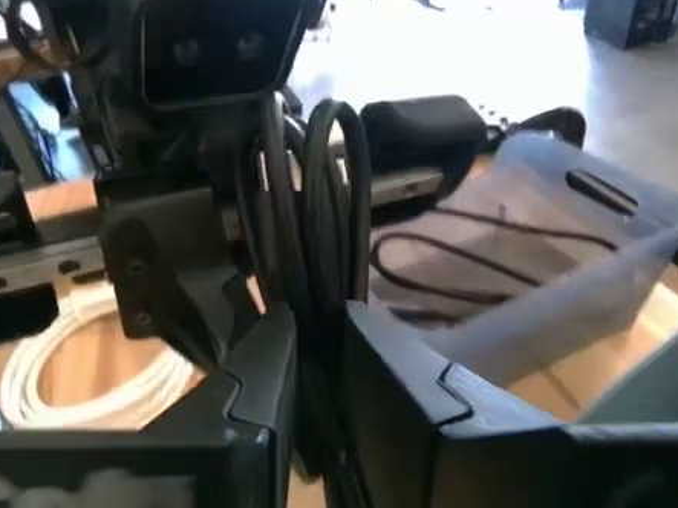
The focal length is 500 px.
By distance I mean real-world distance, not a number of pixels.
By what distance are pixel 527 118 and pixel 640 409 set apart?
368 millimetres

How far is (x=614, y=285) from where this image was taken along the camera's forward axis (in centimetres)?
28.7

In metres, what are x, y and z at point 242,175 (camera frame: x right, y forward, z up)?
(-0.028, 0.141, 0.023)

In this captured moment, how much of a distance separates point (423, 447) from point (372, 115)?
12.5 centimetres

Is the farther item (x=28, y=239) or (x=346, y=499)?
(x=28, y=239)

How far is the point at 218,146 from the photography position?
0.144 m

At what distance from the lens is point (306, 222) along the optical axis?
114 millimetres

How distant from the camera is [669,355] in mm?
237

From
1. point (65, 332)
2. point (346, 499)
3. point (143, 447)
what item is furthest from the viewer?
point (65, 332)

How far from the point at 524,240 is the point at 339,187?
337mm

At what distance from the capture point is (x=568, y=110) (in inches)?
20.95

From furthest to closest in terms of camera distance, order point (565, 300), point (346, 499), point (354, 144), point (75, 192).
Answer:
point (75, 192), point (565, 300), point (354, 144), point (346, 499)

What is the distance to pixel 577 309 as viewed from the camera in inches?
11.07

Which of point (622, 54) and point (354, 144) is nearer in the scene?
point (354, 144)

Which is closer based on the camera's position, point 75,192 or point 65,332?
point 65,332

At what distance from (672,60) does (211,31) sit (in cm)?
356.6

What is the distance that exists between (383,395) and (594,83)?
325.9 centimetres

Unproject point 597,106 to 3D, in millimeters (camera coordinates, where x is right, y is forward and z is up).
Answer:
(1295, 2661, 748)

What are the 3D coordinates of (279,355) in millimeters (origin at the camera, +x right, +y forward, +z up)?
(-10, 78, -16)

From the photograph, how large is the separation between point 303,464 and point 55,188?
582 mm

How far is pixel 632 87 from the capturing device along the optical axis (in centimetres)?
277.2

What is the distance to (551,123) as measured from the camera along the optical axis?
53.9 cm

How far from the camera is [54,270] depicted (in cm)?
13.9
